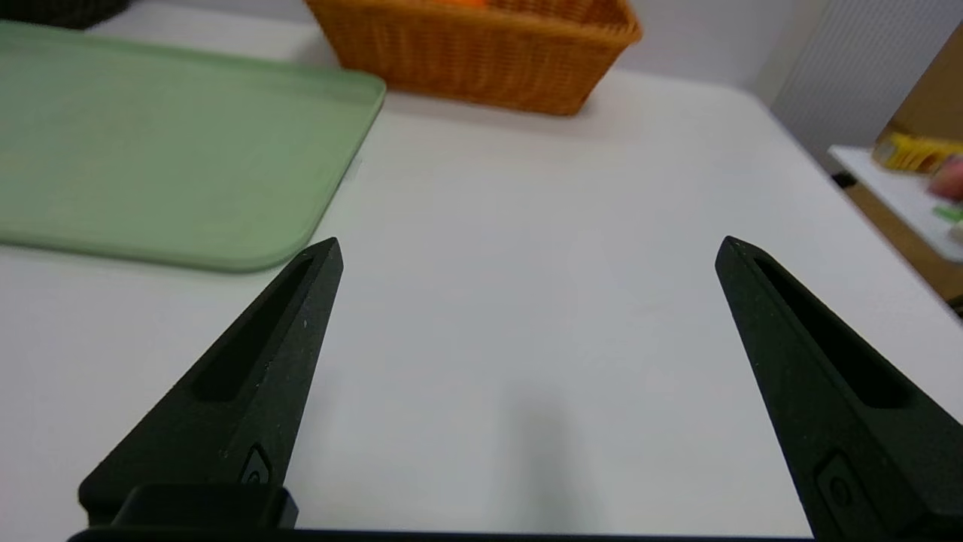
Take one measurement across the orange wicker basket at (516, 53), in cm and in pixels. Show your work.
Real size ≈ 23.9 cm
Edges: (338, 57), (616, 57)
Apparent size = 616 - 338 = 278 px
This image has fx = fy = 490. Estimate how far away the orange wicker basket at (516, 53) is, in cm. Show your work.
Distance = focal length · real size / apparent size = 490 · 23.9 / 278 = 42.1 cm
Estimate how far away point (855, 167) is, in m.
1.00
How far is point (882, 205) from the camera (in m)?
0.95
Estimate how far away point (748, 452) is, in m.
0.21
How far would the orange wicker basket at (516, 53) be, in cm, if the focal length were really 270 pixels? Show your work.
Distance = focal length · real size / apparent size = 270 · 23.9 / 278 = 23.2 cm
